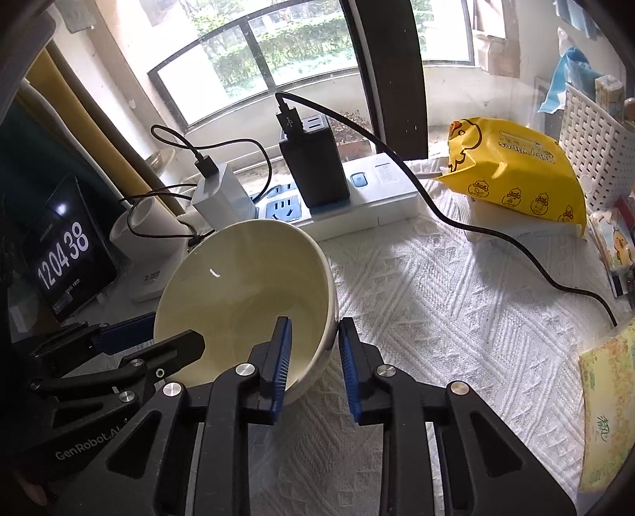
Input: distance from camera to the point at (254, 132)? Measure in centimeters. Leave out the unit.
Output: 156.0
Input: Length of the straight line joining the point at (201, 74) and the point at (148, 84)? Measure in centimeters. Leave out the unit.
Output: 41.0
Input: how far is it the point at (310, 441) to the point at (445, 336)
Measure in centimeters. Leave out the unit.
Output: 11.0
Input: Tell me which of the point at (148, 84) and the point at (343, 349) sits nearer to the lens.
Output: point at (343, 349)
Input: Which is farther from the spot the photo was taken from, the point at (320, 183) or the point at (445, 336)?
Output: point at (320, 183)
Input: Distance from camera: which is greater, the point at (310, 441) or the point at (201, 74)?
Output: point at (201, 74)
